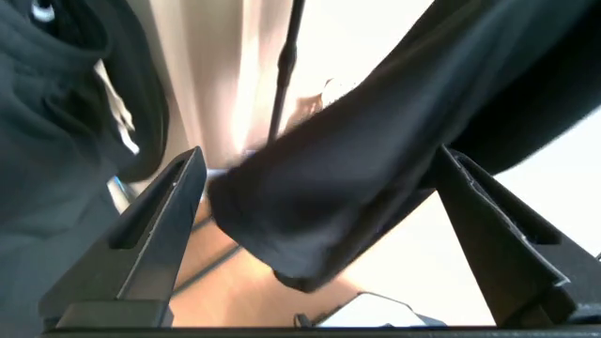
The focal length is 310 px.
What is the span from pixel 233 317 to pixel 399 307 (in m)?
0.56

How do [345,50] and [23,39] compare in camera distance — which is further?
[345,50]

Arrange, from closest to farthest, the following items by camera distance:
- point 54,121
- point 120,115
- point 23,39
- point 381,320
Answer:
point 23,39 → point 54,121 → point 120,115 → point 381,320

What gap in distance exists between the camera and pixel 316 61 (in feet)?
3.18

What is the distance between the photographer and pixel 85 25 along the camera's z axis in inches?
12.60

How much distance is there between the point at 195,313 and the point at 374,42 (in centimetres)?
111.3

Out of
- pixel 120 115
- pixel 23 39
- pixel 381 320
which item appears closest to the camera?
pixel 23 39

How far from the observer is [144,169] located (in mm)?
600

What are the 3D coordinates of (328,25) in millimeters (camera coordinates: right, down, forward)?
(87, -402, 855)

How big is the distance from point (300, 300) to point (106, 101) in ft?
3.24

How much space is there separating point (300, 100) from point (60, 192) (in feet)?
3.05

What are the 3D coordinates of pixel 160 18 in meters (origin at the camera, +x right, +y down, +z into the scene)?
(-0.247, -0.272, 0.549)

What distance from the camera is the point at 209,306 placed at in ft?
3.52

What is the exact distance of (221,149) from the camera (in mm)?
1093

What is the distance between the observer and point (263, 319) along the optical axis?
3.524 ft

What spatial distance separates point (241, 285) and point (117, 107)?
909mm

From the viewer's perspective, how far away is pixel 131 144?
451 millimetres

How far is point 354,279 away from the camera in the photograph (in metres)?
1.20

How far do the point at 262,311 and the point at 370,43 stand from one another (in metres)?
1.00

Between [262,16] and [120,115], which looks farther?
[262,16]

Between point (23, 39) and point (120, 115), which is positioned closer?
point (23, 39)

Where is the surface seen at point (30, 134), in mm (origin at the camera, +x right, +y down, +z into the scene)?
(-208, -27, 237)

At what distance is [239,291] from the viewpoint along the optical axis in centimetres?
111.5
